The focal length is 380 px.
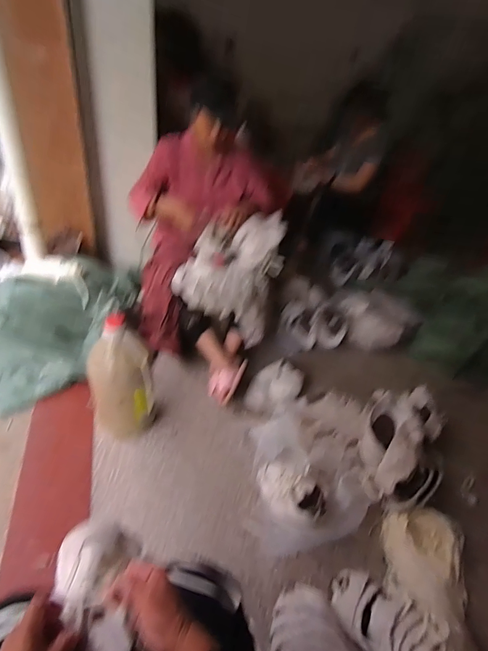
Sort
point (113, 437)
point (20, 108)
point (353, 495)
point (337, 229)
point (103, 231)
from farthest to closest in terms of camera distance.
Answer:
point (337, 229) > point (103, 231) > point (20, 108) > point (113, 437) > point (353, 495)

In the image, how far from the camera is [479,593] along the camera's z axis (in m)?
0.949

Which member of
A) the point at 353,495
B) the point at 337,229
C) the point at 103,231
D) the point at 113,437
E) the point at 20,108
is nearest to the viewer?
the point at 353,495

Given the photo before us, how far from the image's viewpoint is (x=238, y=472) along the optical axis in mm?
1147

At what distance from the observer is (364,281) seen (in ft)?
7.229

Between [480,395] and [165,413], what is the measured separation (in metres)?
1.221

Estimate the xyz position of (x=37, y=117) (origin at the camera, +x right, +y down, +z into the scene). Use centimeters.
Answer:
(-80.9, -79.6, 157.2)

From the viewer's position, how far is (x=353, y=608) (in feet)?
2.566

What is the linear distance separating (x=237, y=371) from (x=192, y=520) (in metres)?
0.529

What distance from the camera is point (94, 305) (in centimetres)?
152.8

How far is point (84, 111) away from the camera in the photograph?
1.563 m

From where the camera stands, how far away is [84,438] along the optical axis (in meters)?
1.321

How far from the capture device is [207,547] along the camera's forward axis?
0.968 metres

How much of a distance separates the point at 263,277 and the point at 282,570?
3.125ft

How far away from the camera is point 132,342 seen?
43.87 inches

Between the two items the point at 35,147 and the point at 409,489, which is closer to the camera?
the point at 409,489

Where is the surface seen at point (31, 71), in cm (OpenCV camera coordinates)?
(-78.4, -91.6, 150.0)

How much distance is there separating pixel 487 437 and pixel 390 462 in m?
0.501

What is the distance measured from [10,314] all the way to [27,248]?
0.514m

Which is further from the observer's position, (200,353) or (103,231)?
(103,231)

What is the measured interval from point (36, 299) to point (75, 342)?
0.230 metres

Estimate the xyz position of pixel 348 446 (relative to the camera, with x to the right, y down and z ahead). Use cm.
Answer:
(32.5, 38.3, 118.1)

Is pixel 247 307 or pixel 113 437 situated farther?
pixel 247 307
